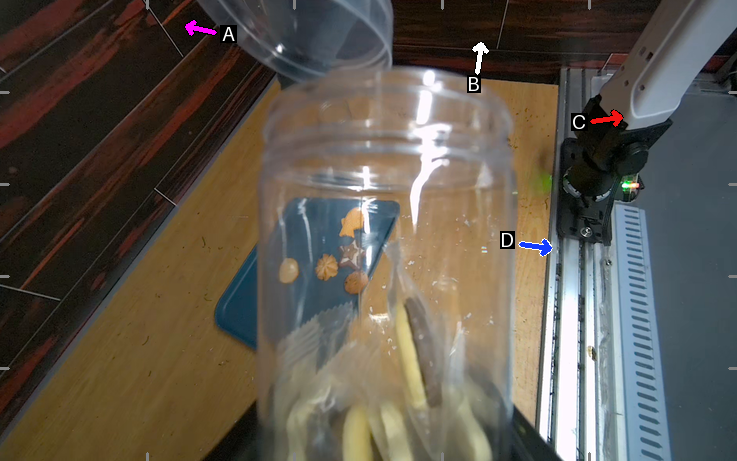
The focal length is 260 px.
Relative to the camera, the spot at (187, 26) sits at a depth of 0.534 metres.
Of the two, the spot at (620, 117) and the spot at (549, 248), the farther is the spot at (549, 248).
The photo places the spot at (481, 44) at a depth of 0.597 metres.
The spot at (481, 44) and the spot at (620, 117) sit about 0.410 metres from each other.
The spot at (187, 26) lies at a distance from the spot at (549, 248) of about 0.768 metres.
